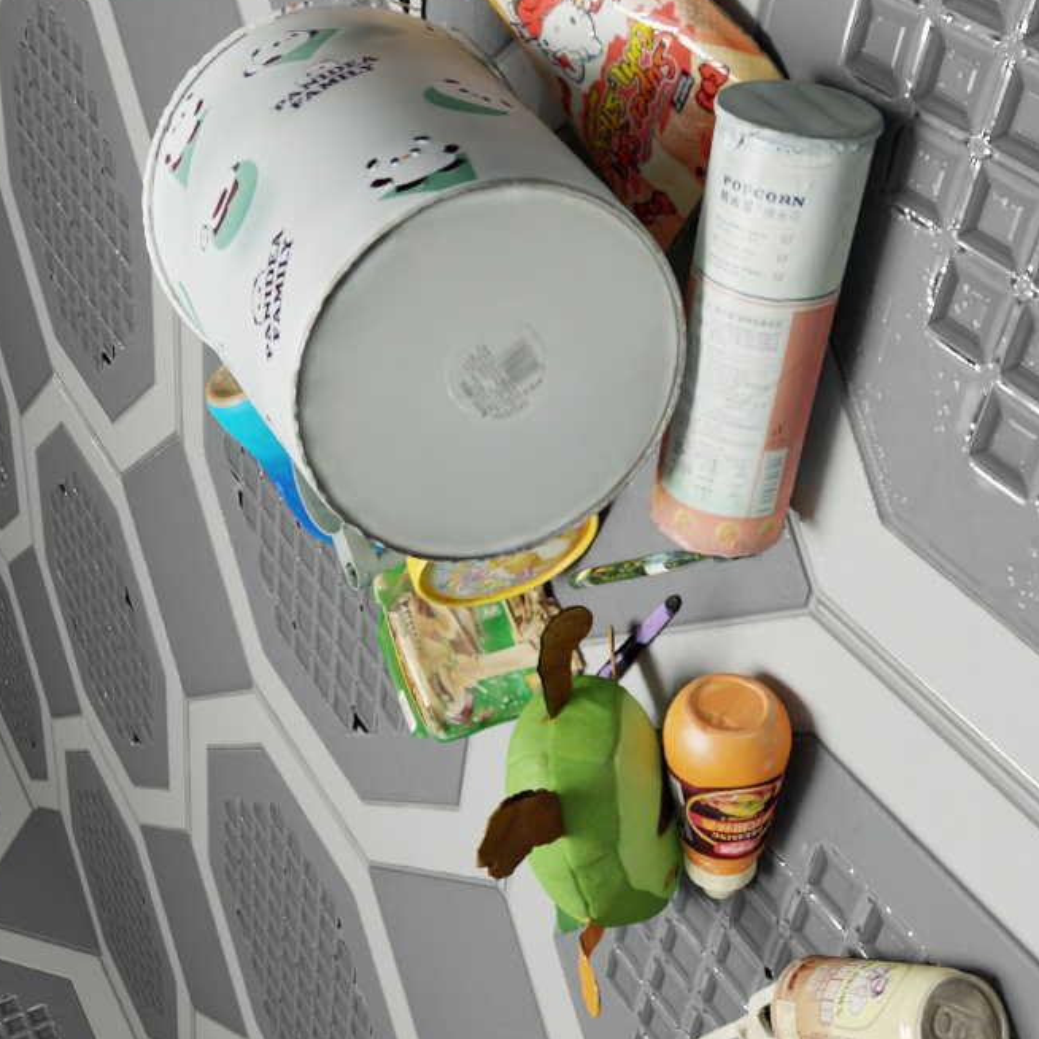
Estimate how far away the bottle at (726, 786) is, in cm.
79.8
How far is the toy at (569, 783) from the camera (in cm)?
82.0
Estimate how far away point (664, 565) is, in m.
0.833
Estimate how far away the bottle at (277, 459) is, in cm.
108.6
